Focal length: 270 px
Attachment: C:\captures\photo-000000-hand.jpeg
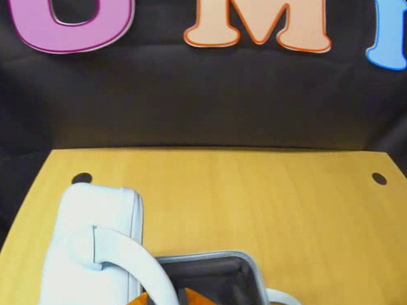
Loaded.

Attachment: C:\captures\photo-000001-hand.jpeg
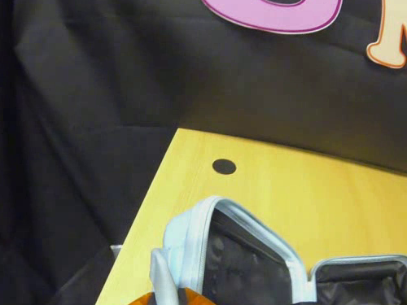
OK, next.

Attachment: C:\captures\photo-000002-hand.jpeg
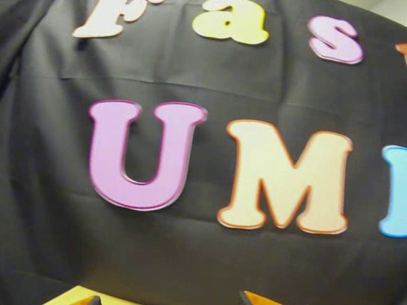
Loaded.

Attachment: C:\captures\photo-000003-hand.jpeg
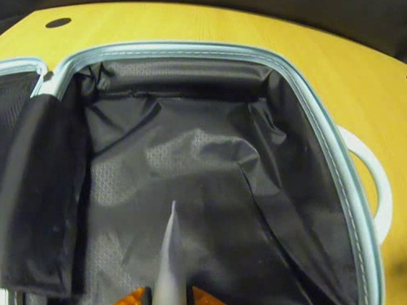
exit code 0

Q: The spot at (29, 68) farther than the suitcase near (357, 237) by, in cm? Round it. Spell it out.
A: seven centimetres
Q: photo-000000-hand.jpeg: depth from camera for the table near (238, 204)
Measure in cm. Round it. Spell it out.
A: fifty-six centimetres
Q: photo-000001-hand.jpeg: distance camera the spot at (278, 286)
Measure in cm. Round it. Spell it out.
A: thirty-one centimetres
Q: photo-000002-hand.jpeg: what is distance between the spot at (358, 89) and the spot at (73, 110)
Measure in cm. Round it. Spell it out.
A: eighty-two centimetres
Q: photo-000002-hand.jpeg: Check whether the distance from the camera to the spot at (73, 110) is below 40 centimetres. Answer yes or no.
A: no
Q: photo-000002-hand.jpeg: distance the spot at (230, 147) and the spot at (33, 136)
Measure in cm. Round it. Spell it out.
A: fifty-seven centimetres
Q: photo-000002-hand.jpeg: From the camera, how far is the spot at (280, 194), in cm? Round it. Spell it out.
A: fifty-eight centimetres
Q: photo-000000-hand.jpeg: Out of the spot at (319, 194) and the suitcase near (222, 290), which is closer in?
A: the suitcase near (222, 290)
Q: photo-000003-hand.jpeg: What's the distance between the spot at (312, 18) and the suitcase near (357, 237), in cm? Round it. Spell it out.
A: fifty-nine centimetres
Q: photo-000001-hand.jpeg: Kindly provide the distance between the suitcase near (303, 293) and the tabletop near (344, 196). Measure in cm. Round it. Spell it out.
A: thirty-three centimetres
